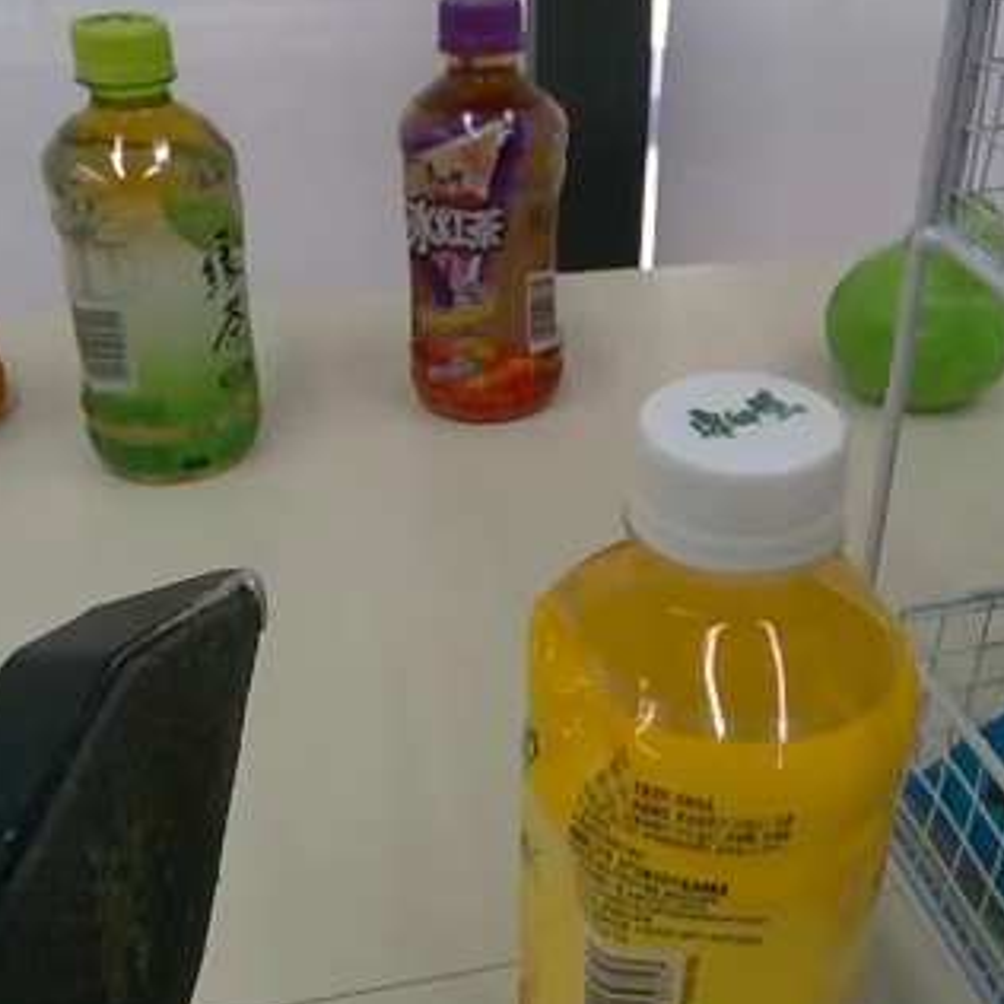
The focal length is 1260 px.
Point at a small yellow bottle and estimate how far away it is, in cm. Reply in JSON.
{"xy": [719, 805], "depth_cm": 17.3}
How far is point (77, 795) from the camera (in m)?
0.07
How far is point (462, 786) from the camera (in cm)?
32.8
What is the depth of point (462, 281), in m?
0.47
